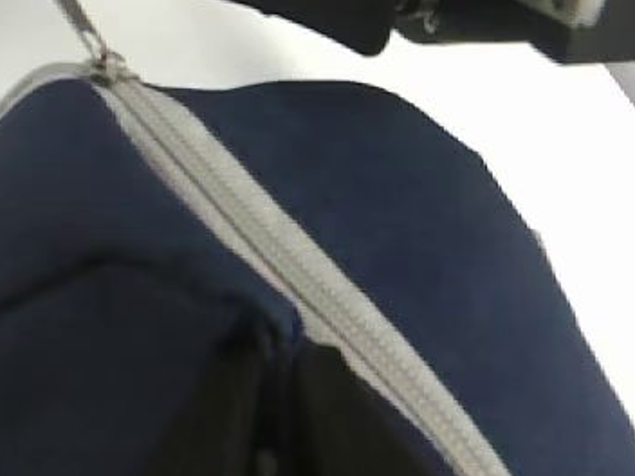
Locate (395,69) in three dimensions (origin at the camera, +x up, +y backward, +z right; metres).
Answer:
(0.105, -0.550, 0.049)

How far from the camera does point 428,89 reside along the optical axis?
558mm

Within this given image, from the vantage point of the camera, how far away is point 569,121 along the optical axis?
2.049ft

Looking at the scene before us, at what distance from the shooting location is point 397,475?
3.39 inches

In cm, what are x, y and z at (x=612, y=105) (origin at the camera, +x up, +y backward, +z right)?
(9.8, -66.4, 21.5)

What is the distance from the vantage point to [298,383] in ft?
0.342

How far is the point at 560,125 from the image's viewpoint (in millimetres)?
617

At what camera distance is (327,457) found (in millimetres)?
89

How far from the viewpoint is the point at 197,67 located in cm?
46.4

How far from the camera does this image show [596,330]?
0.540 metres

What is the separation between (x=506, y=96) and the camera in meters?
0.598

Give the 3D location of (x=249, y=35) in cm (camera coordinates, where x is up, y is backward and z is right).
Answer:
(11.5, -49.5, -3.8)
